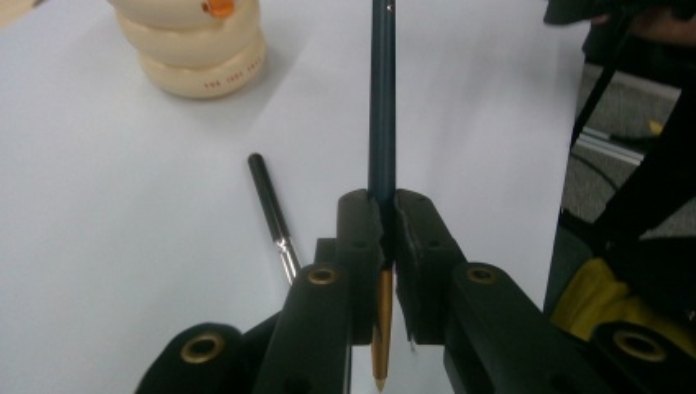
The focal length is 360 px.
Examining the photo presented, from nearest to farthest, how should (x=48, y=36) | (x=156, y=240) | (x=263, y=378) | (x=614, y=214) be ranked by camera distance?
(x=263, y=378) → (x=156, y=240) → (x=48, y=36) → (x=614, y=214)

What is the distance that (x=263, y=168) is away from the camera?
0.834 ft

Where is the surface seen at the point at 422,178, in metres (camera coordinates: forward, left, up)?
(0.272, -0.058, 0.014)

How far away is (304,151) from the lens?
0.276 meters

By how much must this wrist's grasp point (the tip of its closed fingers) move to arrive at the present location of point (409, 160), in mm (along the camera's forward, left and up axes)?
(168, -39, 35)

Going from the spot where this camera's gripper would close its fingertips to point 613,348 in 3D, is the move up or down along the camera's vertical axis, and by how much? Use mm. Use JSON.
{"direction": "down", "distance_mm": 17}

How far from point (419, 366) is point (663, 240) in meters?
0.302

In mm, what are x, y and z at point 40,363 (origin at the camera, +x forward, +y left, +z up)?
(194, 168, -92)

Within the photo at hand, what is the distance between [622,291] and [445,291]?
0.332 metres

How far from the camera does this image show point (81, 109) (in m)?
0.279

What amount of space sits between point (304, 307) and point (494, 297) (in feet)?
0.111

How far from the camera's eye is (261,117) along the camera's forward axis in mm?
289

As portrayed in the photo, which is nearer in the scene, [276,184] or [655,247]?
[276,184]

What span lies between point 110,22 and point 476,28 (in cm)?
35.7

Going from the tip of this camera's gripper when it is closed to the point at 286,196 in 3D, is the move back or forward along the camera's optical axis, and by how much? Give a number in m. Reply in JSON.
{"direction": "forward", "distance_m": 0.144}

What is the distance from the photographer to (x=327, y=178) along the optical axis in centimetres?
26.6

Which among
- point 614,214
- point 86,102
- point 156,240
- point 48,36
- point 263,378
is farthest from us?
point 614,214

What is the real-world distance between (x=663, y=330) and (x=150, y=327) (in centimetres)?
37.3

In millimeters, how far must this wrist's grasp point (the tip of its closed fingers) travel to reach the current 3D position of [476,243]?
159

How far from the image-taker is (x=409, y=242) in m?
0.084

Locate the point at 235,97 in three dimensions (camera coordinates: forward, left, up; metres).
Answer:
(0.297, 0.093, 0.083)

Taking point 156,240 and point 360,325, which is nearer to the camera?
point 360,325

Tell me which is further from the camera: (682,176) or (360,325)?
(682,176)

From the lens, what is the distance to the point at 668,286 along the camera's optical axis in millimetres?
290

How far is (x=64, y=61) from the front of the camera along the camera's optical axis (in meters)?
0.302

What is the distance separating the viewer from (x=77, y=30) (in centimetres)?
32.1

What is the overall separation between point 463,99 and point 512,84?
0.180 ft
